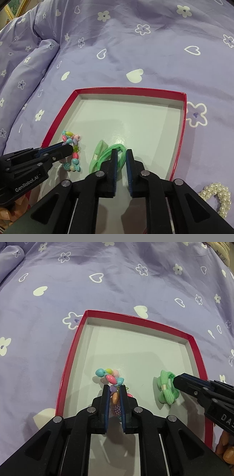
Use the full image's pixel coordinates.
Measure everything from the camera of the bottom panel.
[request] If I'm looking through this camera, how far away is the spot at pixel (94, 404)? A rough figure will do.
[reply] Depth: 9 cm.
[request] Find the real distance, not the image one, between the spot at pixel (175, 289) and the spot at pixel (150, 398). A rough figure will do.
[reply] The distance is about 34 cm.
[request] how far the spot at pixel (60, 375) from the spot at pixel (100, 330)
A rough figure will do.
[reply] Best guess: 9 cm.
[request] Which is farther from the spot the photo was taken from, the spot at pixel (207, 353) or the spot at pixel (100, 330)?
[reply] It would be the spot at pixel (207, 353).
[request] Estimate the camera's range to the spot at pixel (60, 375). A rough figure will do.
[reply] 12 cm, roughly.
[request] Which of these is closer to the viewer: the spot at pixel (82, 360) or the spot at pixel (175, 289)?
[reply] The spot at pixel (82, 360) is the nearer one.
